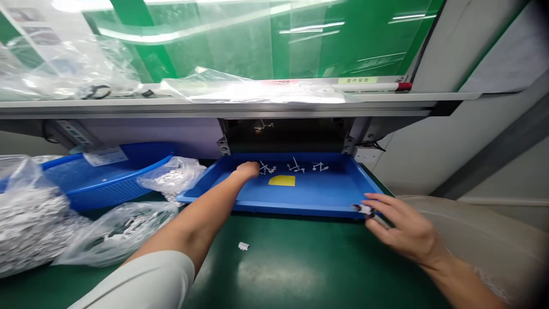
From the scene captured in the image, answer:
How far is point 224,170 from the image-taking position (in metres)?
0.599

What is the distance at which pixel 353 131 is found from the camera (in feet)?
1.833

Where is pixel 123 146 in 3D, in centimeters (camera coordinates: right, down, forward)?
(-70.2, -4.5, 61.2)

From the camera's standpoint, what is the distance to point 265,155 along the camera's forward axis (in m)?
0.705

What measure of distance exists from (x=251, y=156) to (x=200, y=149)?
0.767 feet

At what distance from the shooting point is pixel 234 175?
1.254ft

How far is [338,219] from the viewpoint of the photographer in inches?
14.68

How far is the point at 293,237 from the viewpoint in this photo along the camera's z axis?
1.076 ft

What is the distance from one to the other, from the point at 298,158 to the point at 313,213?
0.368m

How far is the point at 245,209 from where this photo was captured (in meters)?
0.369

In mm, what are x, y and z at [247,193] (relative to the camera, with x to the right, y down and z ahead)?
(-110, 175, 461)

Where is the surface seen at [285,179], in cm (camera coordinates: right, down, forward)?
(2.3, 13.2, 53.5)

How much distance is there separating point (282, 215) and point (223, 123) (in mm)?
542

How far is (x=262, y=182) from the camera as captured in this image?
524 mm

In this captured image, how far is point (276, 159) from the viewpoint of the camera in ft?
2.225
